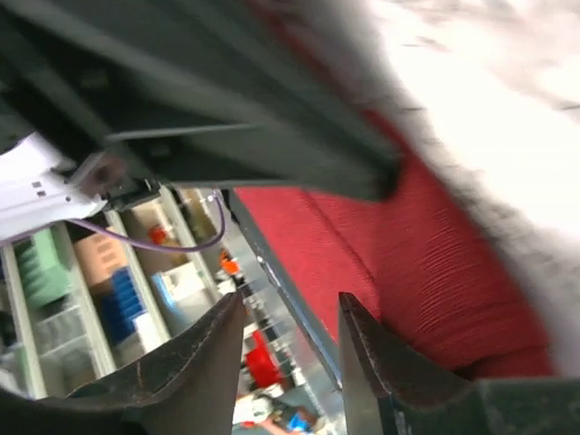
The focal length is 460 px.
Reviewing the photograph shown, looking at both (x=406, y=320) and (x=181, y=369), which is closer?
(x=181, y=369)

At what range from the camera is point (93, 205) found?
0.518 m

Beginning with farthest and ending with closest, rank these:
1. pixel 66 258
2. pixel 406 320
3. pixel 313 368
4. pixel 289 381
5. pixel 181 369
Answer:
1. pixel 66 258
2. pixel 289 381
3. pixel 313 368
4. pixel 406 320
5. pixel 181 369

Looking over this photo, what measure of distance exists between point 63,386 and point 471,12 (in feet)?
8.655

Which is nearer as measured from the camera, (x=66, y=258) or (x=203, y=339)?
(x=203, y=339)

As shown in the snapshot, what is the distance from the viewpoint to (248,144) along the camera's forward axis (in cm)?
12.5

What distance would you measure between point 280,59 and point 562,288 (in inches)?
3.09

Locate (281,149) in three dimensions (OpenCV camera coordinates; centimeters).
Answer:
(-0.2, -1.7, 11.7)

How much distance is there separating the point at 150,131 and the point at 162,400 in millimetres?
84

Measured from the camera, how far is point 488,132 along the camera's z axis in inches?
3.38

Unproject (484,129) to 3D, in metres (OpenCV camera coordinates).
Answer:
(0.037, -0.017, 0.087)

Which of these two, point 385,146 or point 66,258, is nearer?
point 385,146

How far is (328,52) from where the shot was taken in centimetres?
13.3

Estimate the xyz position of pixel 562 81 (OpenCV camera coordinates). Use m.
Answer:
(0.040, -0.020, 0.066)

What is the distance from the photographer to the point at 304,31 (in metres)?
0.142

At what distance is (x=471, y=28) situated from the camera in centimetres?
7.8

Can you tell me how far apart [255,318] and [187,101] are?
3.257 ft

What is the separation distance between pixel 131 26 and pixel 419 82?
0.208 ft

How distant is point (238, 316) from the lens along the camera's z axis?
0.433ft

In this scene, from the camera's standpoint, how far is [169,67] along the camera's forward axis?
4.03 inches

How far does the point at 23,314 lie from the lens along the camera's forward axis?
247.3 centimetres

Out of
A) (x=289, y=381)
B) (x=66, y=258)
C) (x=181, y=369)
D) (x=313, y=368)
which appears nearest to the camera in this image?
(x=181, y=369)

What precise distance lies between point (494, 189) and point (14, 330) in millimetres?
3005
